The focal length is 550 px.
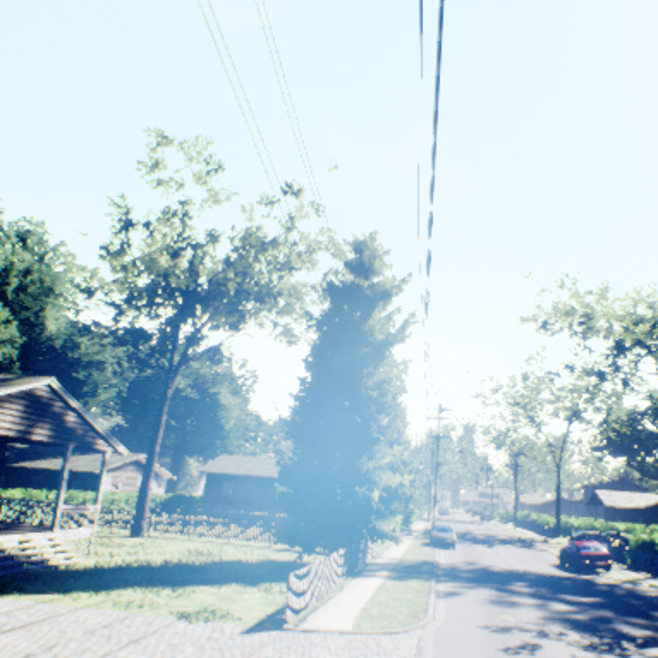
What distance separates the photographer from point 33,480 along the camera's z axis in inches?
2292

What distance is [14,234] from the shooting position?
172ft

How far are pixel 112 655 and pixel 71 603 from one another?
16.2 ft

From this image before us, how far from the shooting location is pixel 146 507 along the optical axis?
105 feet

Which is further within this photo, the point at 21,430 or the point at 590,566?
the point at 590,566

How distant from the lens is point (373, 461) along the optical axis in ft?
82.1

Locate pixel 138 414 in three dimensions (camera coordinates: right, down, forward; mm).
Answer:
(-25506, 12235, 76582)

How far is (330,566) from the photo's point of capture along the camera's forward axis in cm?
1818

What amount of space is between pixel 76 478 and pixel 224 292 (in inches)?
1241

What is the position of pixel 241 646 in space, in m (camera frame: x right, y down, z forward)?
(-1.87, 6.91, 11.38)

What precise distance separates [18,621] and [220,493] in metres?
47.7

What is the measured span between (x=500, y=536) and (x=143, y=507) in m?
39.7

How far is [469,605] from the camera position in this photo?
1734 centimetres

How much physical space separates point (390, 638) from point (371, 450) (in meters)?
12.1

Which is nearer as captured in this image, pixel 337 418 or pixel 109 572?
pixel 109 572

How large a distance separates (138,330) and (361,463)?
14.5 meters

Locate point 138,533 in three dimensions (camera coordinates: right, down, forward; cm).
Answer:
(-1075, 1186, 3138)

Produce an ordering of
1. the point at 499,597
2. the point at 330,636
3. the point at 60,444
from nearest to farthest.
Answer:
the point at 330,636 → the point at 499,597 → the point at 60,444

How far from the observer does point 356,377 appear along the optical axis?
25506mm

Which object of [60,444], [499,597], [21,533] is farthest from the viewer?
[60,444]

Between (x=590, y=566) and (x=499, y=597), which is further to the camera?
(x=590, y=566)

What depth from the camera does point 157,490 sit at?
6272 cm

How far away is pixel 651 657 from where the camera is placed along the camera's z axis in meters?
12.1
